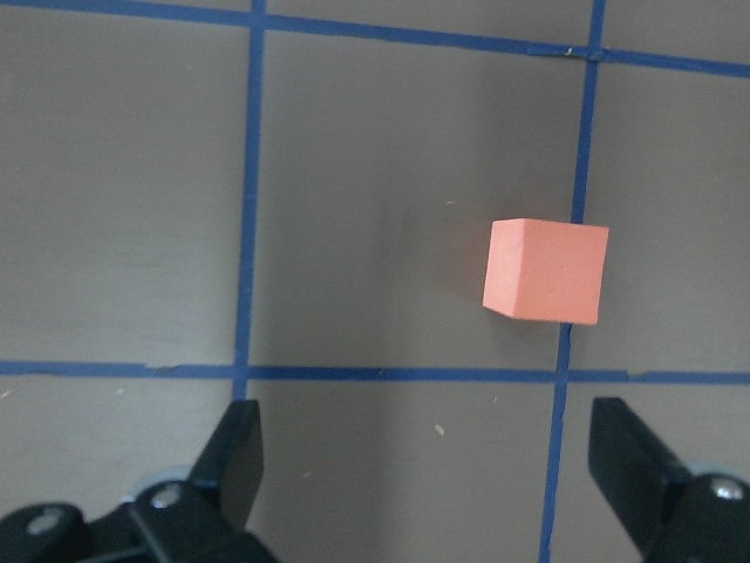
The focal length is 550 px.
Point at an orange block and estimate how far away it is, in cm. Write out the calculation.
Pixel: (545, 264)
Edge pixels: (488, 264), (601, 277)
Size in the image = √((601 - 488)² + (277 - 264)²) = 114 px
Real size ≈ 7.7 cm
Distance from the camera = focal length · real size / size in the image = 550 · 7.7 / 114 = 37.1 cm
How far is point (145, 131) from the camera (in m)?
0.365
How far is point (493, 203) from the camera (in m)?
0.401
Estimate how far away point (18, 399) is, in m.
0.368
